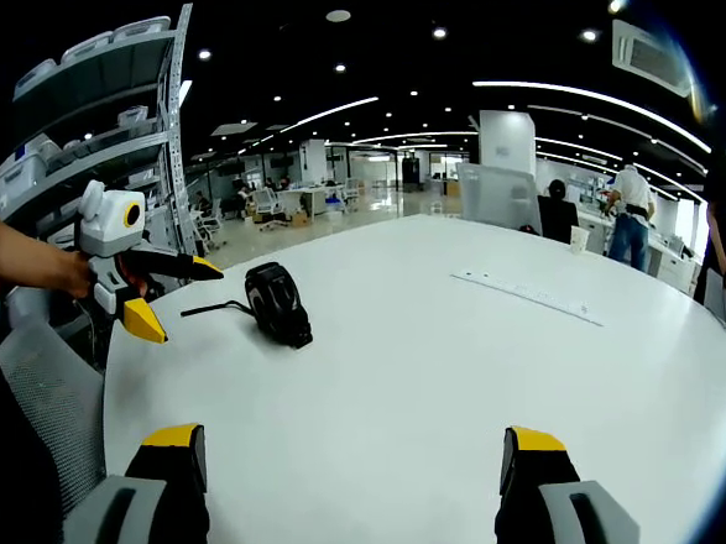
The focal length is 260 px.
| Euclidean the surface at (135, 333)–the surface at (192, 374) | 12.4 centimetres. |
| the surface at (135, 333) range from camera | 13.9 centimetres. |
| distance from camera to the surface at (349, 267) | 51.9 centimetres. |
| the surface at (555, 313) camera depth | 31.7 centimetres. |
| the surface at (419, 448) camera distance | 15.9 centimetres. |
